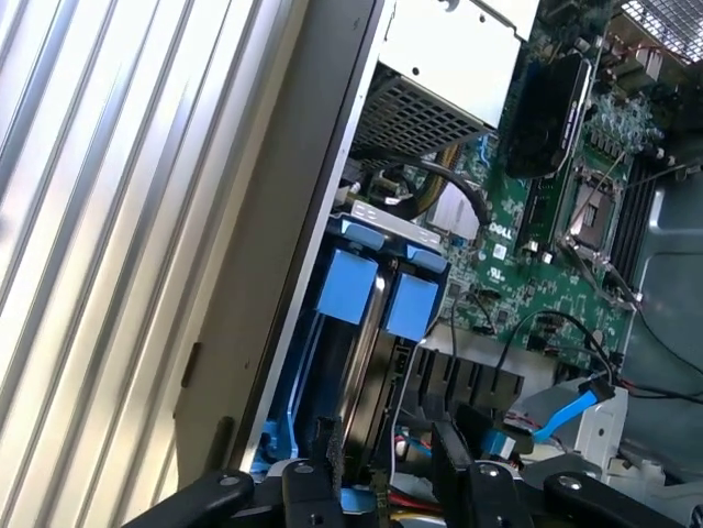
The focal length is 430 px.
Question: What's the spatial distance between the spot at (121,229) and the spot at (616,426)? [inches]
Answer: 15.3 in.

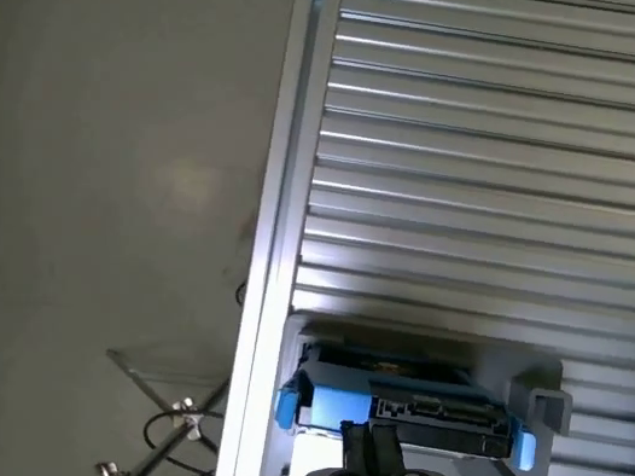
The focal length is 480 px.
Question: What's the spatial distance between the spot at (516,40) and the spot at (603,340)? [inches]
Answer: 9.8 in.

